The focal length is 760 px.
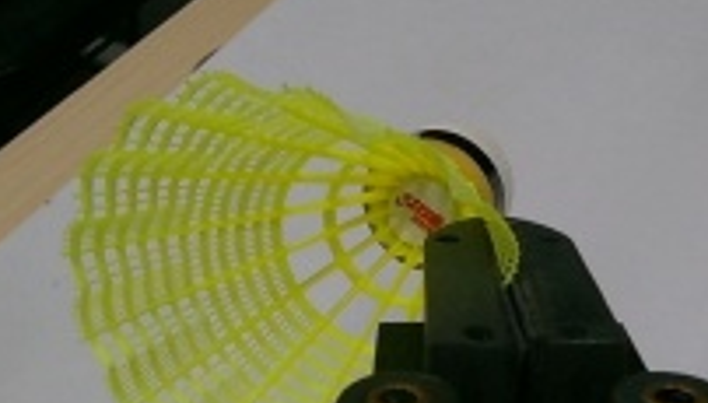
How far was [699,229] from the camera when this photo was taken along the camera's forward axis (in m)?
0.29

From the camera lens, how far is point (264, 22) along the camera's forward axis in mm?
467

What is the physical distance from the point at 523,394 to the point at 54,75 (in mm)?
1115

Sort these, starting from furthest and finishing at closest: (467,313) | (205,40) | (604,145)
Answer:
(205,40) > (604,145) > (467,313)

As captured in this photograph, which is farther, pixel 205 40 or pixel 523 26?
pixel 205 40

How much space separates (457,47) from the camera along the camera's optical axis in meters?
0.41

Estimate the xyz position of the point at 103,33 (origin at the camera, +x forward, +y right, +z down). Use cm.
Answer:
(113.7, -34.4, -23.1)

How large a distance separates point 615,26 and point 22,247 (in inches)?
12.29

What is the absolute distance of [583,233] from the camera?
0.30 m

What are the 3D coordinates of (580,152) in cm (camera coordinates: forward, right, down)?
(33.7, 10.2, -2.2)

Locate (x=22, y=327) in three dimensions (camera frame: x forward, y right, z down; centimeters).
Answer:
(33.1, -13.7, 5.4)

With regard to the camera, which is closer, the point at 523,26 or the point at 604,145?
the point at 604,145

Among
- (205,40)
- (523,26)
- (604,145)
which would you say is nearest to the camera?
(604,145)

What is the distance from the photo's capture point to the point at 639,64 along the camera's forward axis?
372 millimetres

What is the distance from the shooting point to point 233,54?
0.45 m

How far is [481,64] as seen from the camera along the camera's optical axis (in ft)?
1.31

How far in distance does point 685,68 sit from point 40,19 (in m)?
0.93

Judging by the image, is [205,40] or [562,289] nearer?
[562,289]

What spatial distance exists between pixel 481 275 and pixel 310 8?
39.1 centimetres

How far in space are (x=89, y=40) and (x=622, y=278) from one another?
991mm

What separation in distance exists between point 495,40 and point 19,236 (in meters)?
0.26

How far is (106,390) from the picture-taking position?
296mm

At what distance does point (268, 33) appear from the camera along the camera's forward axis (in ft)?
1.50
